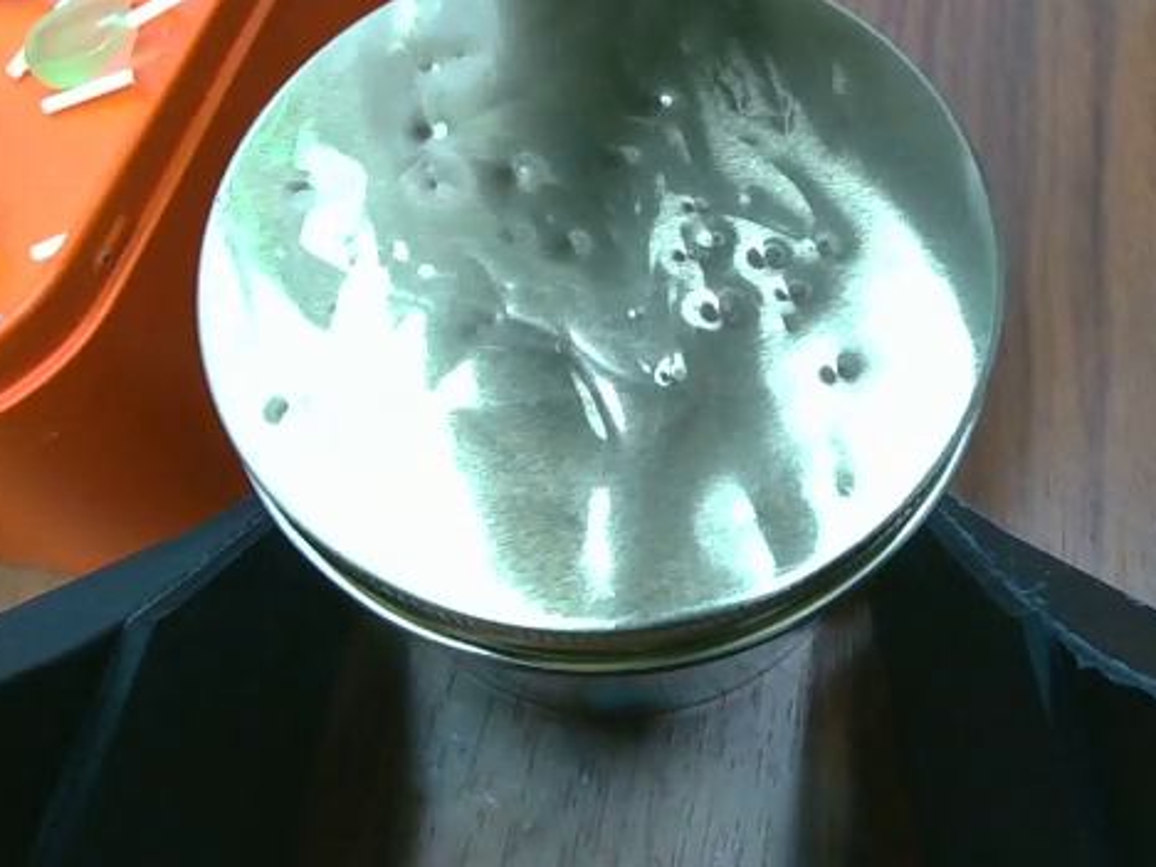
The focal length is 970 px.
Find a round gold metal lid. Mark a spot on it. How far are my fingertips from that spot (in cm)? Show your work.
Where the fingertips would meet: pixel (617, 481), depth: about 14.8 cm
Round gold metal lid: pixel (601, 263), depth: about 9.7 cm
Forward = object depth - fingertip depth = 9.7 - 14.8 = -5.1 cm
Right of the fingertips: about 0.1 cm
Down from the fingertips: about -3.0 cm
Distance = sqrt(forward^2 + right^2 + down^2) = sqrt((-5.1)^2 + 0.1^2 + (-3.0)^2) = 5.9 cm
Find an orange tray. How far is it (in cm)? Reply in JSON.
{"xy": [43, 431], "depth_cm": 11.2}
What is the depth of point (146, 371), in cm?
12.2
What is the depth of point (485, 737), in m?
0.136
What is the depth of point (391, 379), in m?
0.091
